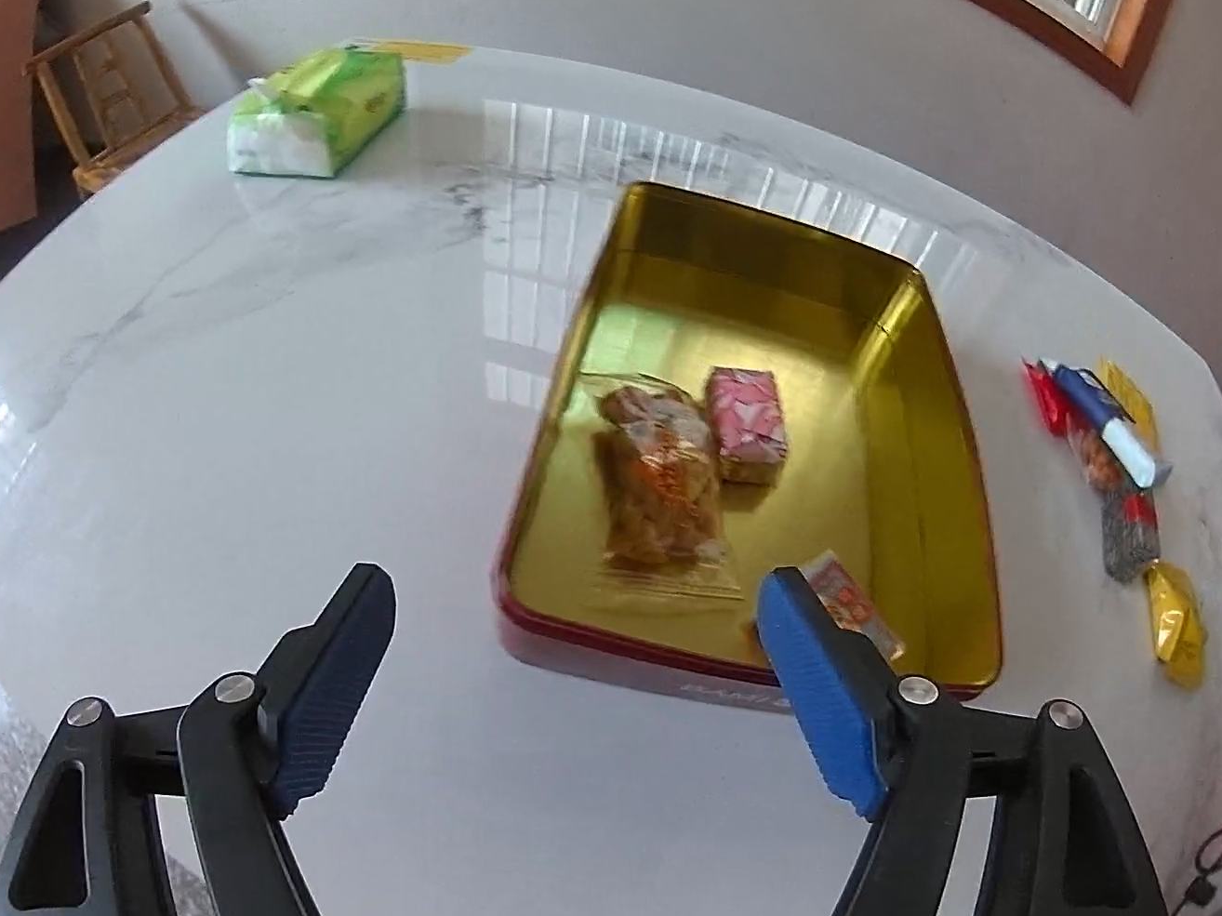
Would a robot that picked up the pink packet at (747, 421) and carried it to the green tissue pack at (319, 109) need to move it farther from the camera or closer to the camera? -> farther
In camera-relative terms, what left/right, up/down and forward/back movement carries the green tissue pack at (319, 109) to the position of the gold-lined tin at (938, 439)? I need it in centimeters. Round it. Positive means left and down and forward. -> [-35, +22, -10]
To bring the green tissue pack at (319, 109) to the small red-and-white packet at (855, 607), should the robot move it toward the left or the right side of the image? -> right
Camera directions only: what left/right, up/down and forward/back move takes the pink packet at (747, 421) to the small red-and-white packet at (855, 607)? I need it in centimeters. Round it. Positive means left and down and forward. -> [-3, +7, -5]
